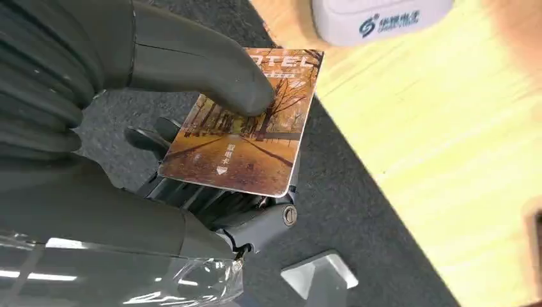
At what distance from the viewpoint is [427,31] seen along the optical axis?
0.20 meters

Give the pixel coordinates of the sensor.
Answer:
(378, 15)

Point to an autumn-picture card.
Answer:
(246, 128)
